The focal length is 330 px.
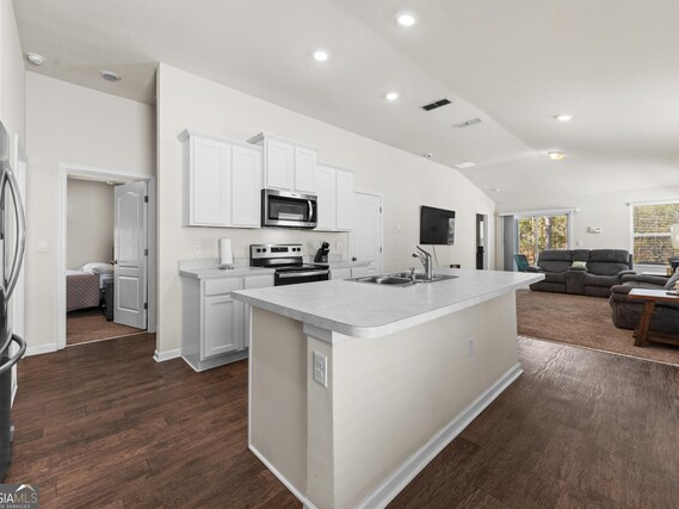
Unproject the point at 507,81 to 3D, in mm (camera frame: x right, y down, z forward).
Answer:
(1720, -1764, 3330)

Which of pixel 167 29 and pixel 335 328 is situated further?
pixel 167 29

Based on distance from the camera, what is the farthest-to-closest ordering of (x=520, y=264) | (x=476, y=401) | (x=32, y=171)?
(x=520, y=264) > (x=32, y=171) > (x=476, y=401)

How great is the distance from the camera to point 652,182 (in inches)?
268

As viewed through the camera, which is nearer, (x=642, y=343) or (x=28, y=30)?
(x=28, y=30)

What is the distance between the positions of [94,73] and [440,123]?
13.5 ft

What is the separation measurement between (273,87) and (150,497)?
3.63 meters

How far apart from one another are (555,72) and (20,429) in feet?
16.1

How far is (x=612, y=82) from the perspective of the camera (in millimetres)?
3167

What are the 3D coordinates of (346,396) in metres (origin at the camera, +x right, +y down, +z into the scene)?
(0.03, 0.56, 1.30)

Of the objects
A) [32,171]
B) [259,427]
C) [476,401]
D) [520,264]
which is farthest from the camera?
[520,264]

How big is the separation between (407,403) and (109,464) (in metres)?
1.53

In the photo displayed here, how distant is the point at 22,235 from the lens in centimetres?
148

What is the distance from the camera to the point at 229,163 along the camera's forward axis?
3407mm

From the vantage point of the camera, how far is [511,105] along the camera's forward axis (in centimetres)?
391

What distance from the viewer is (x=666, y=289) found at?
4.10 m

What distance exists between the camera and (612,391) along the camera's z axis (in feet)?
8.01

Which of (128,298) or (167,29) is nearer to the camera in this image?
(167,29)

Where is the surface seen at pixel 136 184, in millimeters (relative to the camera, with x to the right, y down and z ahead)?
(-2535, -881, 4171)

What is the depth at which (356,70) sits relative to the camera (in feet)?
10.7

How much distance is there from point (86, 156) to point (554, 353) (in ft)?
17.3

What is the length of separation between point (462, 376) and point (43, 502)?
215 cm

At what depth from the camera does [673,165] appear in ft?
18.6
